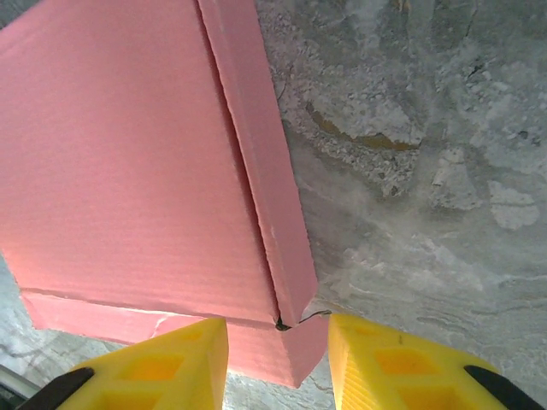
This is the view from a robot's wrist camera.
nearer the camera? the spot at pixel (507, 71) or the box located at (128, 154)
the spot at pixel (507, 71)
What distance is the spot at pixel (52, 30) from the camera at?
11.9 cm
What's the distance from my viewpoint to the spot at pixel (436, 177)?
10.7 cm
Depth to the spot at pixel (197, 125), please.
10.3 cm
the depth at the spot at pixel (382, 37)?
10.0 cm
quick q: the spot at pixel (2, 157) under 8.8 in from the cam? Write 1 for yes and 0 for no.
1
